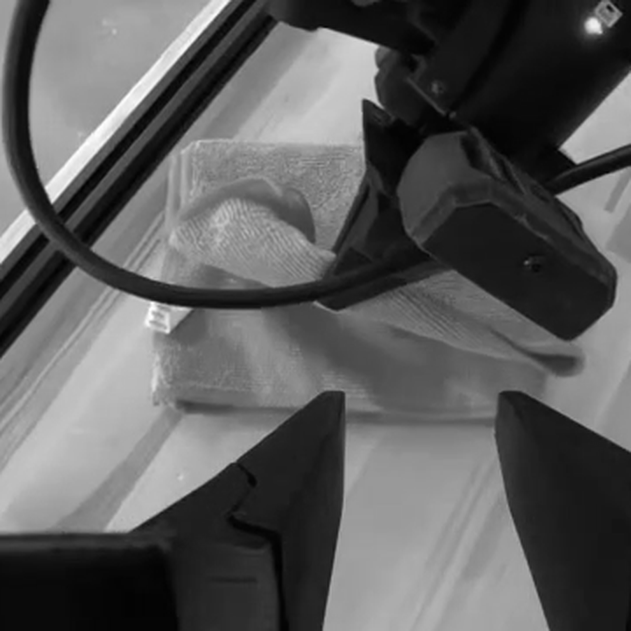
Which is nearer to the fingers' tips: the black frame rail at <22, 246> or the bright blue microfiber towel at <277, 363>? The bright blue microfiber towel is the nearer one.
